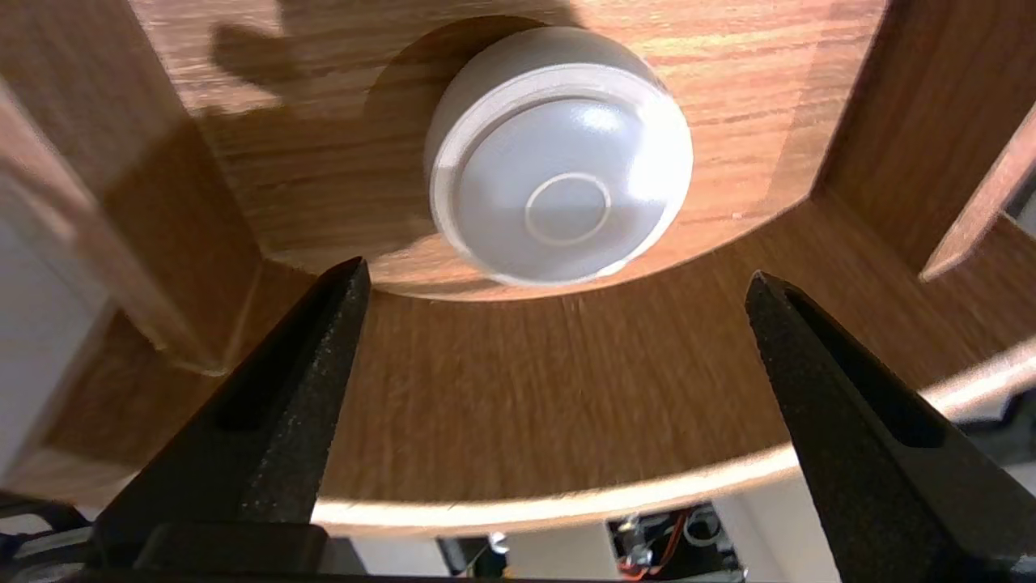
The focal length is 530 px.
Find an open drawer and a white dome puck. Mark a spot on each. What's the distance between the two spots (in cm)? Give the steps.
Open drawer: pixel (502, 389), depth ≈ 22.7 cm
White dome puck: pixel (559, 161), depth ≈ 14.6 cm
Difference in the image plane ≈ 8.0 cm
Depth difference = 22.7 − 14.6 = 8.1 cm
Straight-line distance = √(difference in the image plane² + depth difference²) = √(8.0² + 8.1²) = 11.4 cm
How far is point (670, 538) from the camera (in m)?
0.376
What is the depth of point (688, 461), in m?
0.199
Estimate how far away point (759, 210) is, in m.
0.244
